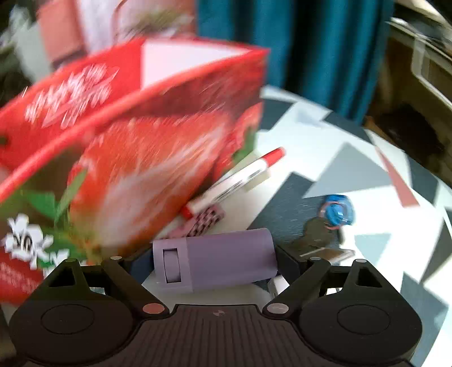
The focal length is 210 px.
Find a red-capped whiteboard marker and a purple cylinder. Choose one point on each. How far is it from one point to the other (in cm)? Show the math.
Red-capped whiteboard marker: pixel (223, 189), depth ≈ 21.6 cm
Purple cylinder: pixel (189, 264), depth ≈ 11.4 cm
Gap across the image ≈ 5.1 cm
Depth gap = 21.6 - 11.4 = 10.2 cm
Total distance = √(gap across the image² + depth gap²) = √(5.1² + 10.2²) = 11.4 cm
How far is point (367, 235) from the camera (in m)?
0.192
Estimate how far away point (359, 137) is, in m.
0.314
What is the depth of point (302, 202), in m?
0.222
